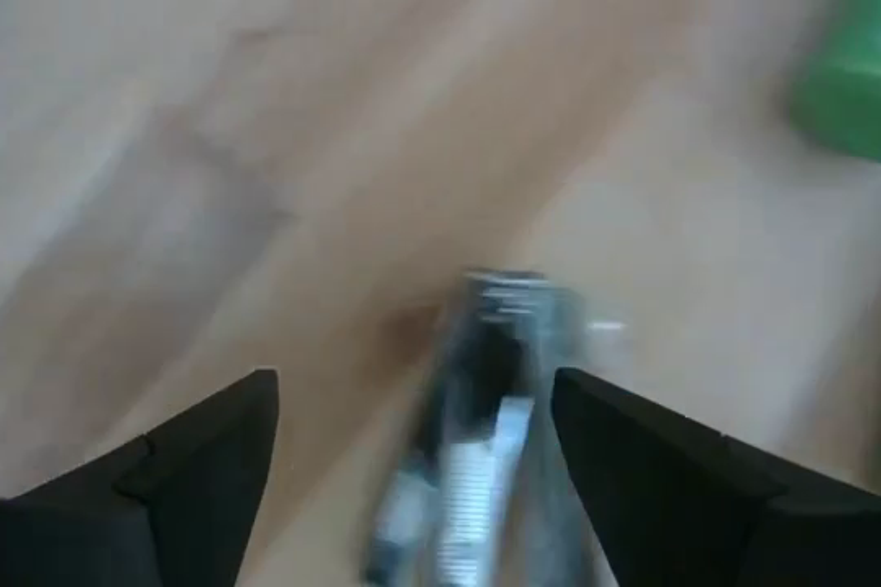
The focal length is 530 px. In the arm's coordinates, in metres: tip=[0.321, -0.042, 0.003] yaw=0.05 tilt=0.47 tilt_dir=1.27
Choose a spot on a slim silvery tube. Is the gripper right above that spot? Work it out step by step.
Slim silvery tube: pixel (478, 428)
Going straight down, the gripper lands at: (406, 385)
Gap right in the image ≈ 0.015 m
Gap up in the image ≈ -0.009 m
Image right, in the arm's axes = (cos(yaw), sin(yaw)) = (cos(0.05), sin(0.05)) = (0.999, 0.050)
Image up, in the arm's axes = (-sin(yaw), cos(yaw)) = (-0.050, 0.999)
Move = gap right * image right + gap up * image up = 0.015 * (0.999, 0.050) + (-0.009) * (-0.050, 0.999) = (0.015, -0.008) m
New position = tip + move = (0.321, -0.042) + (0.015, -0.008) = (0.336, -0.050) m
Length of the move = sqrt(0.015^2 + (-0.008)^2) = 0.017 m
Lined up (within 0.02 m)? 0.017 < 0.02, so yes
